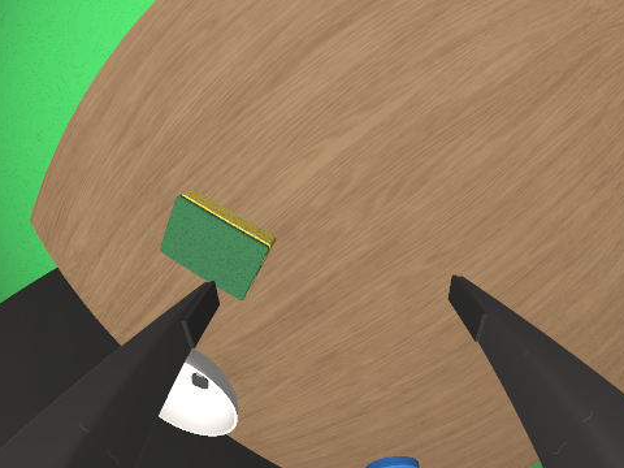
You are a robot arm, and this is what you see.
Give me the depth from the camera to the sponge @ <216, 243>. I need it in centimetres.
around 22.2 cm
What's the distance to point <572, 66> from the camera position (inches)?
around 6.3 in
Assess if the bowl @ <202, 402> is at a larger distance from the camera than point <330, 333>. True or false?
true
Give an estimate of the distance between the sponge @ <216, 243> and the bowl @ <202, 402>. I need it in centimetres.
around 24.2 cm
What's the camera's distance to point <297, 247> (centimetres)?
around 24.7 cm
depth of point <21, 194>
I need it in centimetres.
around 106.2 cm
